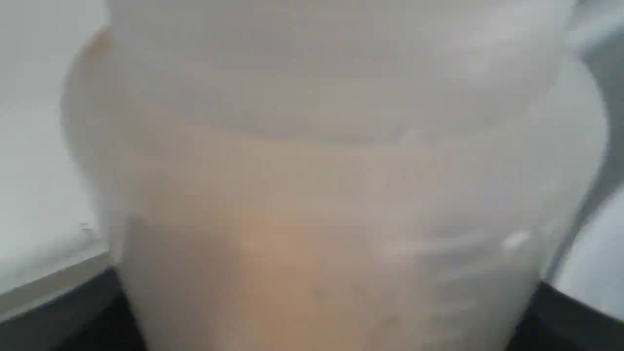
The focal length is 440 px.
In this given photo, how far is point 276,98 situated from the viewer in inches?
9.75

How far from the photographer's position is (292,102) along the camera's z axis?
0.250 meters

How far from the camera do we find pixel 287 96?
0.250 m

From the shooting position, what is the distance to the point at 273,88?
0.817ft

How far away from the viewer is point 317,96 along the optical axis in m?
0.256

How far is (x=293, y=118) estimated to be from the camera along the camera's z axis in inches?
9.70
